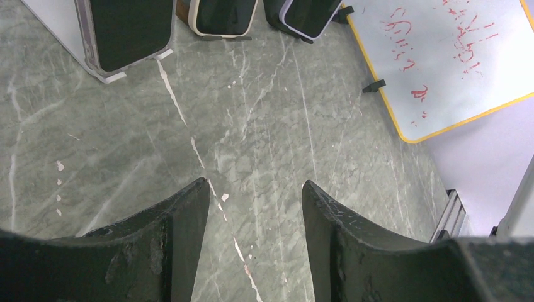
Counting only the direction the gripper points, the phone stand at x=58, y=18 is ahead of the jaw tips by 12 cm.
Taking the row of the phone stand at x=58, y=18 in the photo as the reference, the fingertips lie below it.
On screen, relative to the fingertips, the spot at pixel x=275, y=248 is lower.
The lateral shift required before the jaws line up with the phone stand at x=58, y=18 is 15 cm to the left.
